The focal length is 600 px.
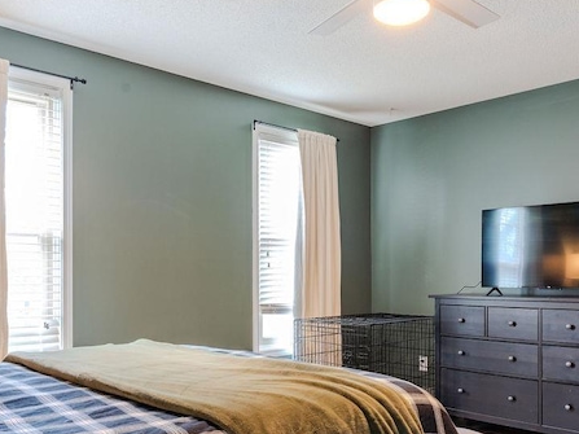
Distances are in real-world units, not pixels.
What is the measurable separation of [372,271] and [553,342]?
212 centimetres

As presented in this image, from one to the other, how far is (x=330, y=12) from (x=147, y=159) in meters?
1.60

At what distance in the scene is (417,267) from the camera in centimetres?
544

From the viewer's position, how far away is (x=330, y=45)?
3.73 meters

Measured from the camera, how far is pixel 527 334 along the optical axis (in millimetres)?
4027

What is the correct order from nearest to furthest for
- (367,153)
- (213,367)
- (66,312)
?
1. (213,367)
2. (66,312)
3. (367,153)

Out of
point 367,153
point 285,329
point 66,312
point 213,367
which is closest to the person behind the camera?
point 213,367

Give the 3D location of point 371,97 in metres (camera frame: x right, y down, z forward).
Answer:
(0.67, -0.98, 4.92)

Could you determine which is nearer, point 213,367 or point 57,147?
point 213,367

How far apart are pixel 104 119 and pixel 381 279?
10.1ft

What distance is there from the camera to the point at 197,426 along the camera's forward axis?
1.45 m

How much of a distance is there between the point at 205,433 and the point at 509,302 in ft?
10.5

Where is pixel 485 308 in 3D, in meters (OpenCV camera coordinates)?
(1.38, 0.65, 4.26)

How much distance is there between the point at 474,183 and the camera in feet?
16.6

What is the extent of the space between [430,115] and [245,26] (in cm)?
253

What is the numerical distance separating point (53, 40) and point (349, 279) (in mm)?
3260

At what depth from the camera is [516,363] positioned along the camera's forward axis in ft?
13.4

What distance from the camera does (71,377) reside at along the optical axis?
79.2 inches

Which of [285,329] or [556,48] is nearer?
[556,48]

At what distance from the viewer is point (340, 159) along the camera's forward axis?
556 centimetres

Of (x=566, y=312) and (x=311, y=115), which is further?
(x=311, y=115)

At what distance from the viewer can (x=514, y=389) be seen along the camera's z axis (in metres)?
4.08

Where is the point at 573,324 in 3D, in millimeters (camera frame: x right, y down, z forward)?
(1790, 679, 3830)
